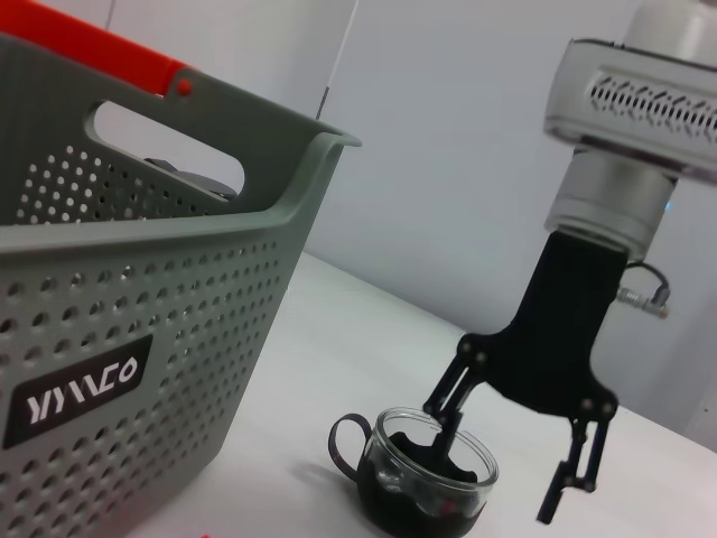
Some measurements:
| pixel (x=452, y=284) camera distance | 854 millimeters |
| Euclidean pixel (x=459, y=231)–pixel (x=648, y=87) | 537 millimeters |
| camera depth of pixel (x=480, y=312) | 850 millimeters |
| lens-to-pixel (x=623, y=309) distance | 812 millimeters |
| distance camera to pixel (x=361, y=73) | 844 millimeters |
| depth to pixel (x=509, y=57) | 796 millimeters |
